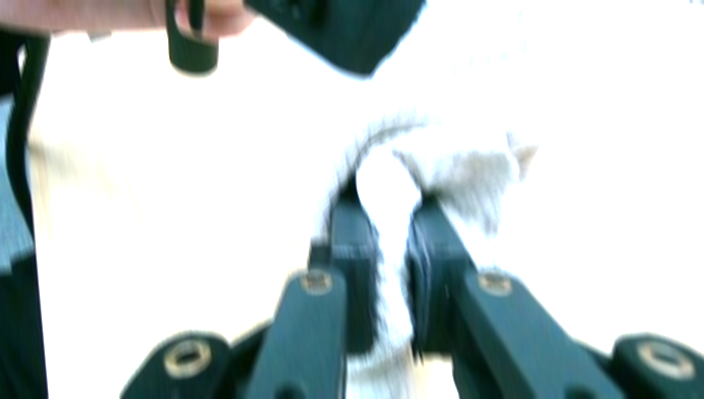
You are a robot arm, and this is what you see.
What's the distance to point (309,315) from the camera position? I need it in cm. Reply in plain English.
Point (309,315) has a depth from the camera of 6.0cm.
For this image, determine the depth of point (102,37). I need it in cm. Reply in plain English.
The range from the camera to point (102,37) is 38.1cm.
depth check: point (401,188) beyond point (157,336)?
No.
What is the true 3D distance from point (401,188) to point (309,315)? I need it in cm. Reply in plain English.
The actual distance between point (401,188) and point (309,315) is close to 4.0cm.
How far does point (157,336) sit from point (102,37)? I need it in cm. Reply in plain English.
Going straight from point (102,37) to point (157,336) covers 34.8cm.
